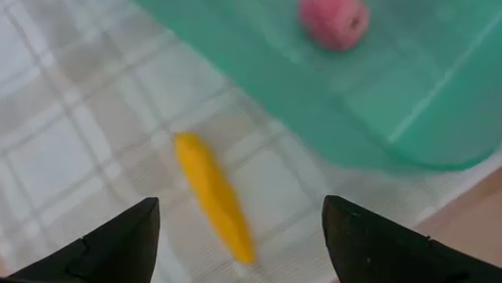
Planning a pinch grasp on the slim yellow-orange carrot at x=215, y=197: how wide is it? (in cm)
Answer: 1.7 cm
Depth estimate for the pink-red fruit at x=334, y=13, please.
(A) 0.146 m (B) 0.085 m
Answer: (A) 0.146 m
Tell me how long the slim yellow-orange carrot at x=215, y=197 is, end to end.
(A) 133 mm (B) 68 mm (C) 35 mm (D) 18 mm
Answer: (B) 68 mm
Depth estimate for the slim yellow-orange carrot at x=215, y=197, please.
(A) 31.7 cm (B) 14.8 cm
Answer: (B) 14.8 cm
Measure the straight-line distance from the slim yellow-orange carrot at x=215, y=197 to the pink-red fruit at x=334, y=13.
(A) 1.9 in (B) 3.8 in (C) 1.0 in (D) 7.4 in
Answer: (B) 3.8 in
